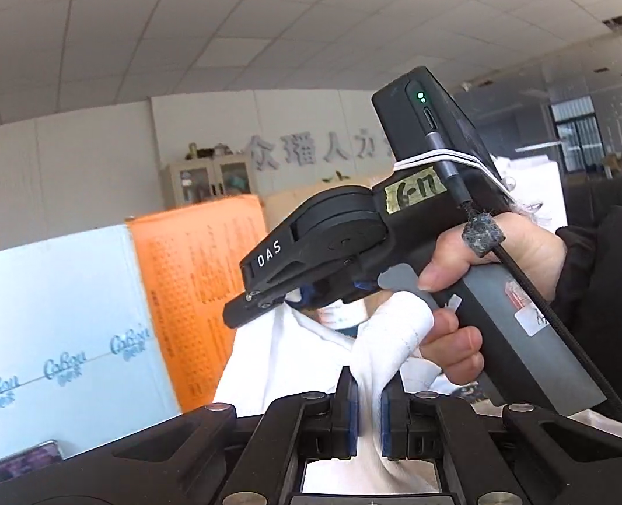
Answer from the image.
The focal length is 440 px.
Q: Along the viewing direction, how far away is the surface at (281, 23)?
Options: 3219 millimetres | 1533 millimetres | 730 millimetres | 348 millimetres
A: 3219 millimetres
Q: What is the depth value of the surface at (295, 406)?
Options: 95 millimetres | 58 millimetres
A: 95 millimetres
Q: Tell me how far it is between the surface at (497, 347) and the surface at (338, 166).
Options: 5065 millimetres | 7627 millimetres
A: 5065 millimetres
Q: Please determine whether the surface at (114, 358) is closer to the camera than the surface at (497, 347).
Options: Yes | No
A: No
